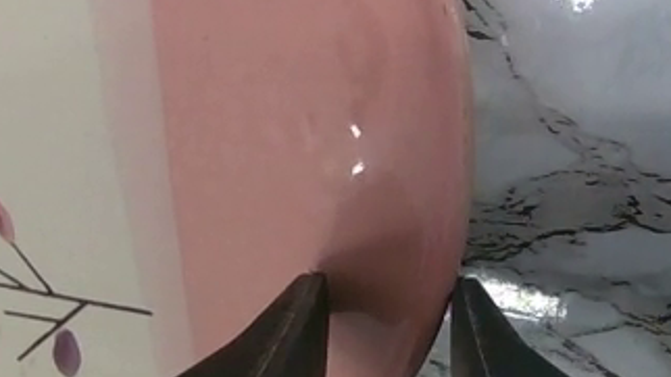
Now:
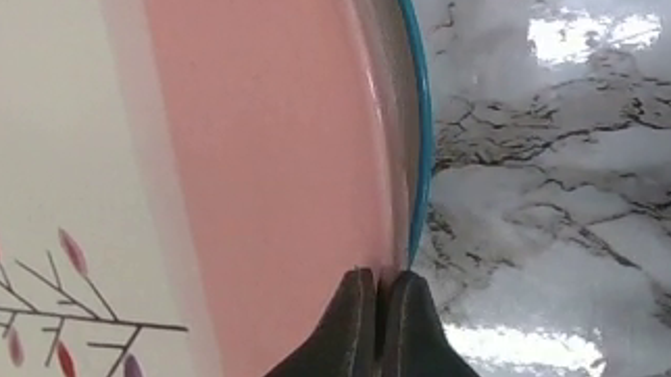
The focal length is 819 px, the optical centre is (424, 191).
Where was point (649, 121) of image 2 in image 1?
[647, 223]
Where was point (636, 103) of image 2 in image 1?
[632, 201]
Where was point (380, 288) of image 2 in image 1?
on the gripper
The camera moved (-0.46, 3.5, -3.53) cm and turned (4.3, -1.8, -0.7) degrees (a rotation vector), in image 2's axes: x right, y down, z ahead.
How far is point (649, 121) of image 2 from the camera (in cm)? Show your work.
In image 1: (647, 223)
Lens distortion: small
With the camera's turn undone = (647, 223) rotated by (-4.3, 1.8, 0.7) degrees = (676, 288)
Shift in y = 288 - 121 = 167 px
Pixels from centre = 288 - 191 = 97 px
Depth = (focal length * move down - pixels from centre * move ahead) / shift = (819 * 3.5 - 97 * (-3.53)) / 167 = (2866.5 - (-342.41)) / 167 = 3208.91 / 167 = 19.2 cm
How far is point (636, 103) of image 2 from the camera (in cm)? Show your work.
In image 1: (632, 201)
Lens distortion: small
With the camera's turn undone = (632, 201) rotated by (-4.3, 1.8, 0.7) degrees = (660, 266)
Shift in y = 266 - 103 = 163 px
Pixels from centre = 266 - 191 = 75 px
Depth = (focal length * move down - pixels from centre * move ahead) / shift = (819 * 3.5 - 75 * (-3.53)) / 163 = (2866.5 - (-264.75)) / 163 = 3131.25 / 163 = 19.2 cm
